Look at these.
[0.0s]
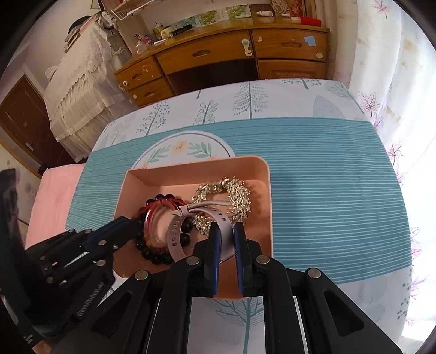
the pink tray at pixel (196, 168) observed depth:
182 mm.
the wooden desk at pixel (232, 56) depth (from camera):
601 mm.
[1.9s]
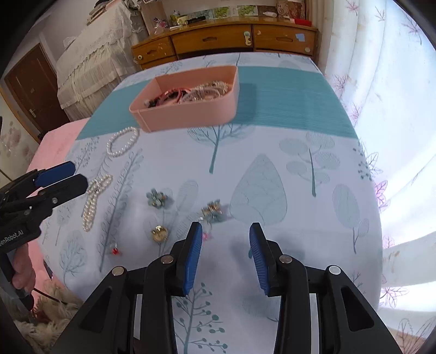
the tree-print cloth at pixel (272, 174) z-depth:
183 mm.
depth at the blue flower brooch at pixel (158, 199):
190 mm.
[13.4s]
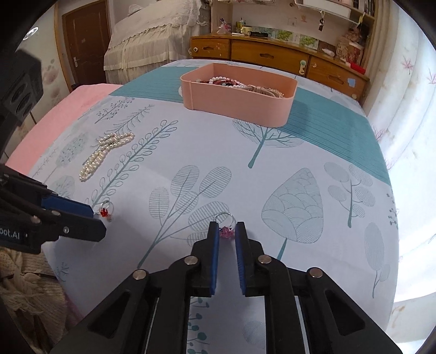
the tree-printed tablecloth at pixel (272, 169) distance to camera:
169 mm.
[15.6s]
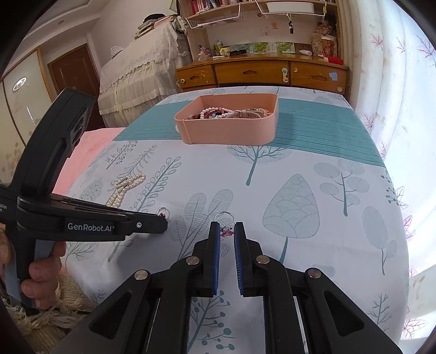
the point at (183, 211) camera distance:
190 mm.
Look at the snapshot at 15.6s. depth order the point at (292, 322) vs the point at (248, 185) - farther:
The point at (248, 185).
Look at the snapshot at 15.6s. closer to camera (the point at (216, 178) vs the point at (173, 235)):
The point at (173, 235).
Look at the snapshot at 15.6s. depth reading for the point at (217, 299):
119 mm.
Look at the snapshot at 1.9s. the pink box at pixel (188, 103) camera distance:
198 mm.
